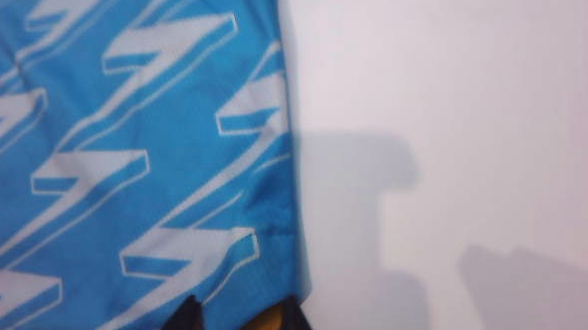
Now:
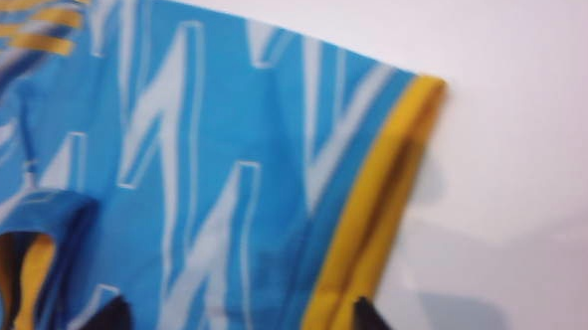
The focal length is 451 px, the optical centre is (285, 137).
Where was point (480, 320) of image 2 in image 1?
out of view
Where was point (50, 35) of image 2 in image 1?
out of view
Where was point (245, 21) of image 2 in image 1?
out of view
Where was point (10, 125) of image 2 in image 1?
out of view
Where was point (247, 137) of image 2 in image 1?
out of view
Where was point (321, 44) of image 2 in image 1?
out of view
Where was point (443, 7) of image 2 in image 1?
out of view
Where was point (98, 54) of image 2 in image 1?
out of view
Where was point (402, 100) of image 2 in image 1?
out of view
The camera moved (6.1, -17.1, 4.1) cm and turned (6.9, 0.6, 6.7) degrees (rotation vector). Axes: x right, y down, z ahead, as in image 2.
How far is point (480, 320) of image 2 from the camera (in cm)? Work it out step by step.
Match in image 1: out of view, so can't triangulate
Depth by eye ≈ 15.1 cm
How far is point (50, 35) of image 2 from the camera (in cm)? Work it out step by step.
Match in image 1: out of view, so can't triangulate
Depth by eye ≈ 30.3 cm
